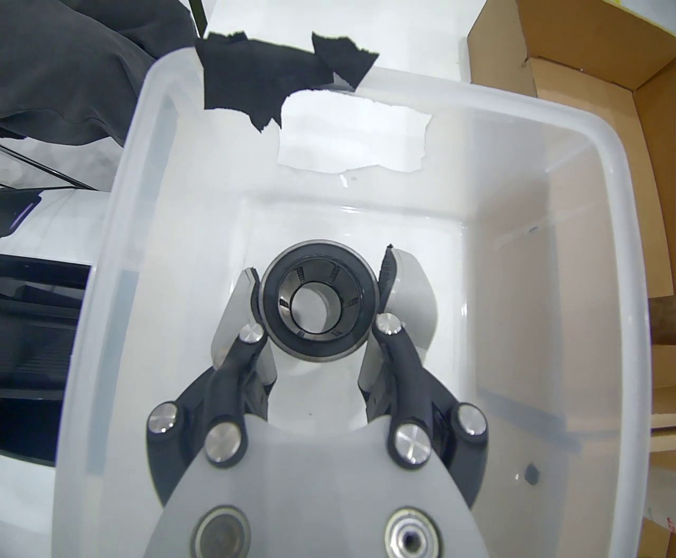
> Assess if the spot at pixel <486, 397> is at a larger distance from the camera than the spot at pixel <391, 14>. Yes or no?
no
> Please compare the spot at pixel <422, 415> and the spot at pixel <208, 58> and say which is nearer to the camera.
spot at pixel <422, 415>
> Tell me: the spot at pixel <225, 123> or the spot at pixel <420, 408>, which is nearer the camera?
spot at pixel <420, 408>
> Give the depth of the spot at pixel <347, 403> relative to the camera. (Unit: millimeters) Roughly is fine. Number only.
164
